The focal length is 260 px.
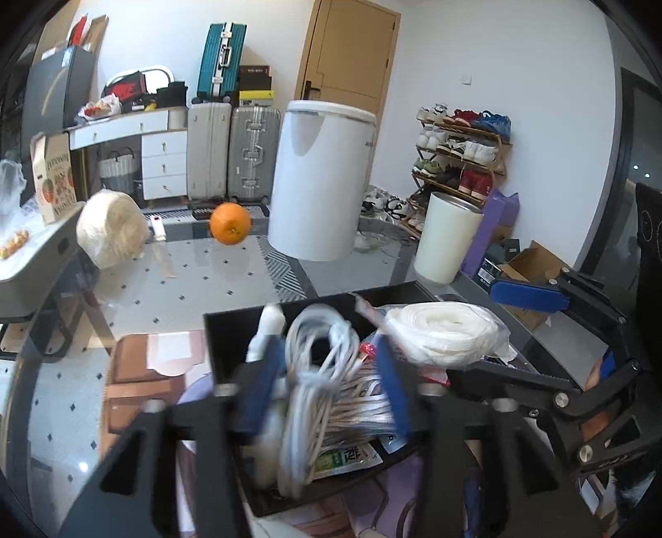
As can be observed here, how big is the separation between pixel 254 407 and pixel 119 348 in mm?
203

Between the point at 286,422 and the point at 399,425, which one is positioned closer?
the point at 399,425

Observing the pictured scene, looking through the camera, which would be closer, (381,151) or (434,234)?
(434,234)

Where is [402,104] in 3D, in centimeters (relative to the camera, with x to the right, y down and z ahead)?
(68.9, -161.2, 193.1)

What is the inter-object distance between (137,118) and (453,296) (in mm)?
1952

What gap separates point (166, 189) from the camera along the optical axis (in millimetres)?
1483

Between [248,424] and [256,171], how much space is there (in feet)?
6.11

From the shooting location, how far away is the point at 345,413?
0.14 meters

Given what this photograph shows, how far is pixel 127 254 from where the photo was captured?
0.28 metres

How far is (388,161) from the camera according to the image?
2280 mm

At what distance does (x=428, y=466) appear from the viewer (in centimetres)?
4.8

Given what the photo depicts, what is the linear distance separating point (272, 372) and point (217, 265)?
0.27 metres

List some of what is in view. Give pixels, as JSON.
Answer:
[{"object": "white cable", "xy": [314, 385]}]

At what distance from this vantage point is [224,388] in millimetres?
76

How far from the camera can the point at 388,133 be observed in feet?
7.20

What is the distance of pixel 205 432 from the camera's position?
0.06 meters

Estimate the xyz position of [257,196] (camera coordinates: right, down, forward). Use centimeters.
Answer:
(-53.9, -58.6, 178.7)

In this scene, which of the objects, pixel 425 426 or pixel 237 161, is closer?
pixel 425 426
